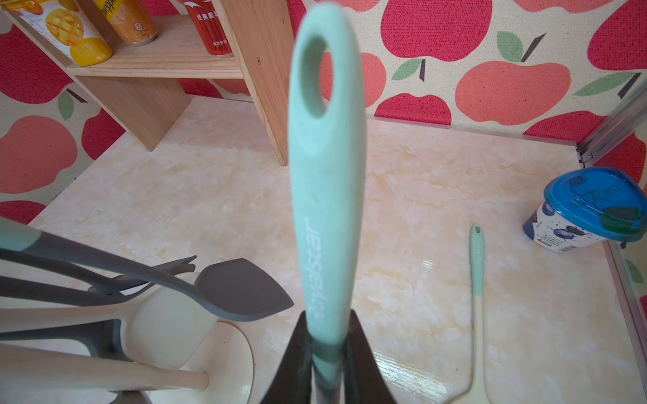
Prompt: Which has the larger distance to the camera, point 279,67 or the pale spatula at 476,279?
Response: point 279,67

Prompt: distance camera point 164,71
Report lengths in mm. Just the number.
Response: 378

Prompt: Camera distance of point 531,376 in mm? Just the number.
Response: 287

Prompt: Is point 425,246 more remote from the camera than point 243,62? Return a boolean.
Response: true

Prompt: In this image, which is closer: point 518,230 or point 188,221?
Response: point 518,230

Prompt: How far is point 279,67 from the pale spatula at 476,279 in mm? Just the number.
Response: 486

